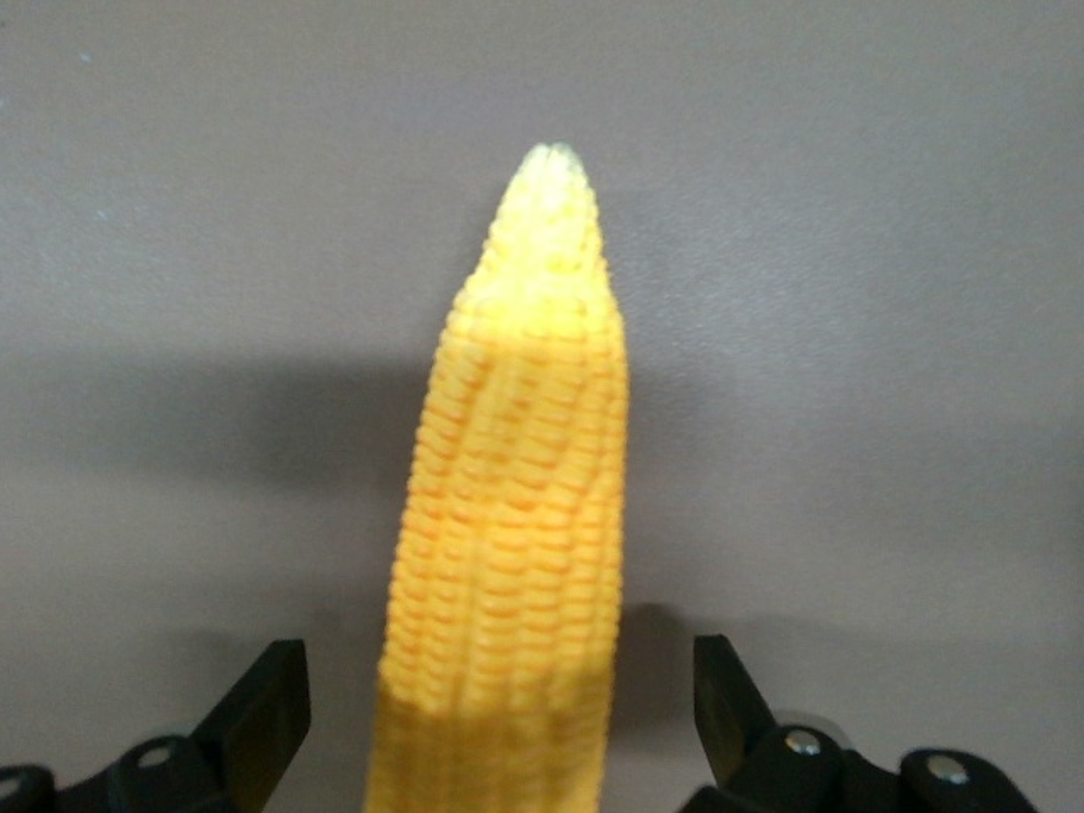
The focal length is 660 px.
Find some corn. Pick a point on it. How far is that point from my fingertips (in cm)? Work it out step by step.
Where the fingertips would meet: at (503, 647), depth ~ 16.4 cm
Corn: at (508, 492), depth ~ 12.4 cm
Forward = object depth - fingertip depth = 12.4 - 16.4 = -4.0 cm
Right of the fingertips ~ 0.4 cm
Down from the fingertips ~ -4.4 cm
Total distance = sqrt(forward**2 + right**2 + down**2) = sqrt((-4.0)**2 + 0.4**2 + (-4.4)**2) = 6.0 cm
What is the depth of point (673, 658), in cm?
16.0
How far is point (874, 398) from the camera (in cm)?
15.4
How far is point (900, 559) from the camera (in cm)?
15.7
